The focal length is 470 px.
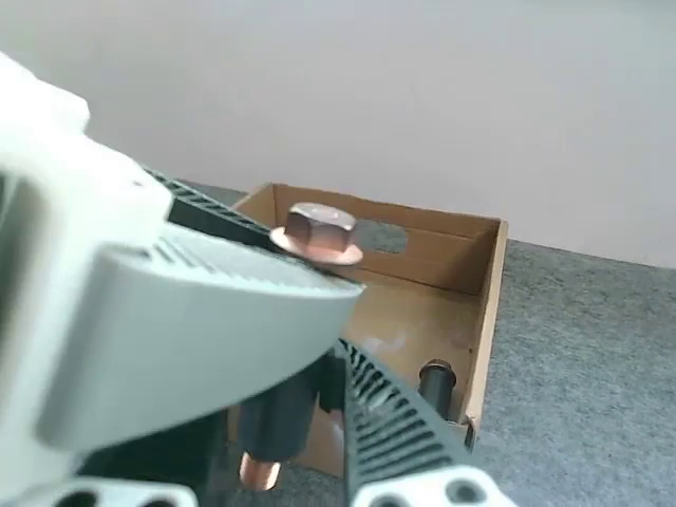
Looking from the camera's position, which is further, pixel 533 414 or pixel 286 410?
pixel 533 414

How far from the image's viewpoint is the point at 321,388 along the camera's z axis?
117 mm

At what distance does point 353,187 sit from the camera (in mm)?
482

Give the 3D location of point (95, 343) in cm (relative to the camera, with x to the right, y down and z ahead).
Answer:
(-3.1, 1.1, 5.8)

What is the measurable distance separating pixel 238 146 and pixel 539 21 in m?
0.304

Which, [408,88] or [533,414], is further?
[408,88]

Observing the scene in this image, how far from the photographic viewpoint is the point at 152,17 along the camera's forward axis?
1.529 feet

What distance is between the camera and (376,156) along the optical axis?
45.7 centimetres

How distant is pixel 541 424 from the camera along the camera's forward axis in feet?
0.888

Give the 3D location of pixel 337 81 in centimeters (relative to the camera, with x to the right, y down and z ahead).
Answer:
(-1.0, -15.7, 43.4)

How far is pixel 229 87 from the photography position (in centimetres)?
47.4

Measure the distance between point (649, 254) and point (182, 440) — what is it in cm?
43.9

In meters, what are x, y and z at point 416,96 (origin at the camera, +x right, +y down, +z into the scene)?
(0.060, -0.137, 0.416)

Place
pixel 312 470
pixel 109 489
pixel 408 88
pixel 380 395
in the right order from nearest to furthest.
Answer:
pixel 109 489, pixel 380 395, pixel 312 470, pixel 408 88

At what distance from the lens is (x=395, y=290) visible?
0.381 m

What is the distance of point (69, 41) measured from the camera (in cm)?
51.4

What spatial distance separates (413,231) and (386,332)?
84mm

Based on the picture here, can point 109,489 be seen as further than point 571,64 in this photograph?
No

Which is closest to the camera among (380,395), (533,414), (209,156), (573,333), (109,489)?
(109,489)

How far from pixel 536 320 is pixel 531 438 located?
0.115 meters

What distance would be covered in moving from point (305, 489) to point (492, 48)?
0.340 meters

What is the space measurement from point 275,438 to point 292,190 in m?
0.276

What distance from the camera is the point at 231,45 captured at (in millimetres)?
452
